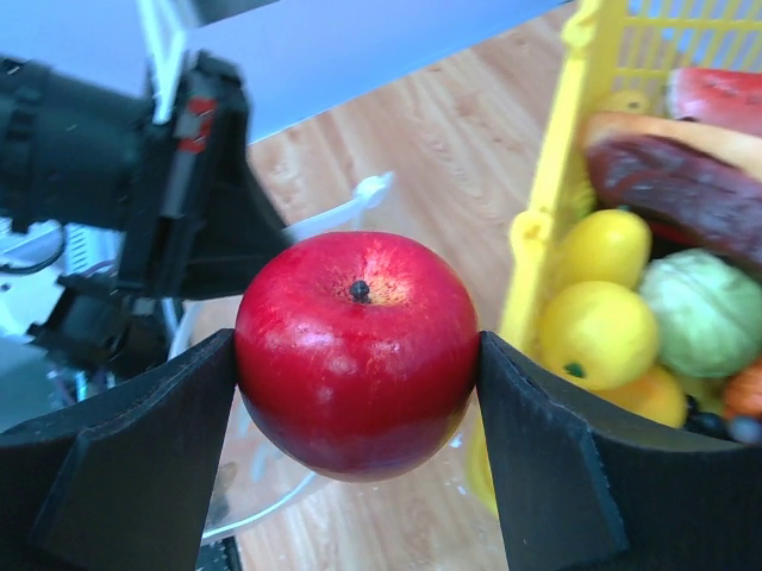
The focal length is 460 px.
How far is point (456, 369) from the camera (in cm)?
12.5
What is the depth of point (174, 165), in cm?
16.8
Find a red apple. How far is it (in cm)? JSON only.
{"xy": [358, 326], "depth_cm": 11.9}
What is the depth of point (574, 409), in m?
0.085
